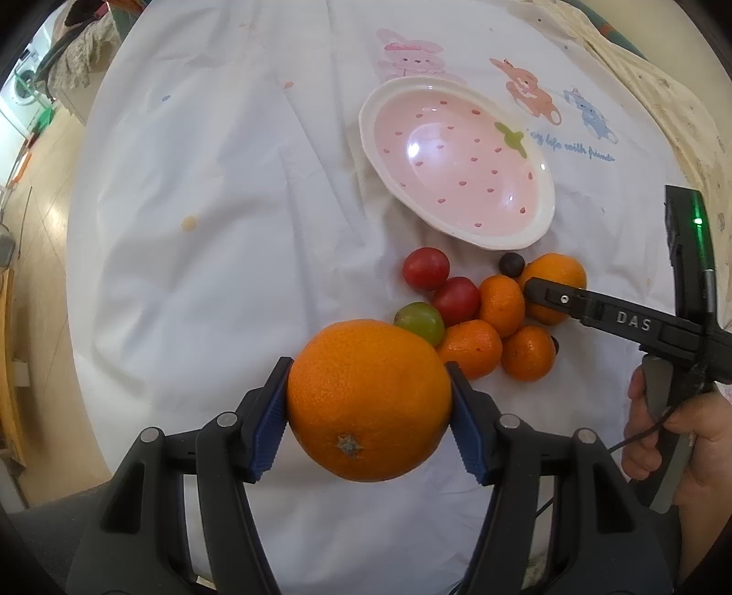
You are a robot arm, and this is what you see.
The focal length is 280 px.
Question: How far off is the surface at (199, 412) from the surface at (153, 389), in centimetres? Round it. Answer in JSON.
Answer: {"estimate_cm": 3}

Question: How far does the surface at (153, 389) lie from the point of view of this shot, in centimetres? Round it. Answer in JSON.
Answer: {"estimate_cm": 13}

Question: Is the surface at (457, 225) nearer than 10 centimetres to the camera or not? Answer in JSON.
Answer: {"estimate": false}

